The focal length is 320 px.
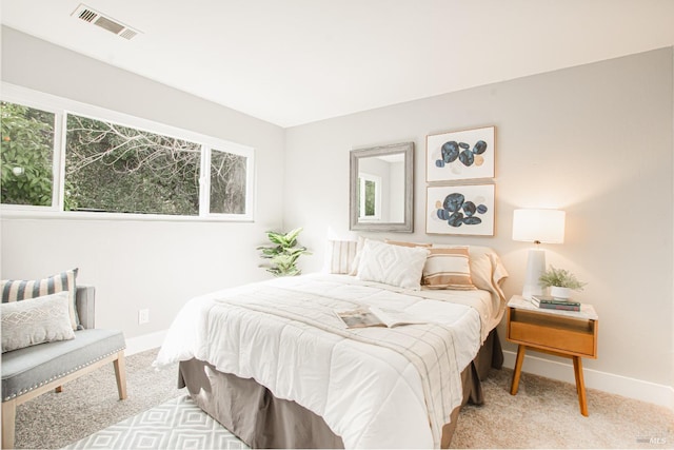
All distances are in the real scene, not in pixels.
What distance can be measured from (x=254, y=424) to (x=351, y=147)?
298cm

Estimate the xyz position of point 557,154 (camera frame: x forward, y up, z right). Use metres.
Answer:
(2.64, 0.58, 1.82)

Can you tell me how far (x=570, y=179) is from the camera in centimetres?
259

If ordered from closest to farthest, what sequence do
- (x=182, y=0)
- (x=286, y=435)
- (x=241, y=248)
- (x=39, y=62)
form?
(x=286, y=435)
(x=182, y=0)
(x=39, y=62)
(x=241, y=248)

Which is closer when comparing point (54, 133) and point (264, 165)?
point (54, 133)

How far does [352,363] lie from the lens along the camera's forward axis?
1.33 meters

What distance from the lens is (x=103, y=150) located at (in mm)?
2809

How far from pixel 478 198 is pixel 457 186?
231 millimetres

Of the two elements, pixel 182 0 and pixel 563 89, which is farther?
pixel 563 89

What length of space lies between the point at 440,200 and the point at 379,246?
2.65 feet

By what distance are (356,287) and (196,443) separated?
142cm

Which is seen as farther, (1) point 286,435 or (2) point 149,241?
(2) point 149,241

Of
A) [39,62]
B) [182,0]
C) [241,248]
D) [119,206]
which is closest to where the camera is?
[182,0]

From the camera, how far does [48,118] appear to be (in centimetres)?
243

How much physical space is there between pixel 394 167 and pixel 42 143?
3.05 metres

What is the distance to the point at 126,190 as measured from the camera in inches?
116

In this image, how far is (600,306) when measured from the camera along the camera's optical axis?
2.47 meters

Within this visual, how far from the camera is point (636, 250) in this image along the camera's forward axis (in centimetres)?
234

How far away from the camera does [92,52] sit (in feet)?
8.25

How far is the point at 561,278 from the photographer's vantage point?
7.72 feet

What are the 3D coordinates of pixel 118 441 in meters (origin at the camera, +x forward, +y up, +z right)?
(1.74, -1.18, -1.19)

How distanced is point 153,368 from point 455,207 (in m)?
2.99

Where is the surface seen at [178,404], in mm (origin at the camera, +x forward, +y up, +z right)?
(2084, -1168, -1034)
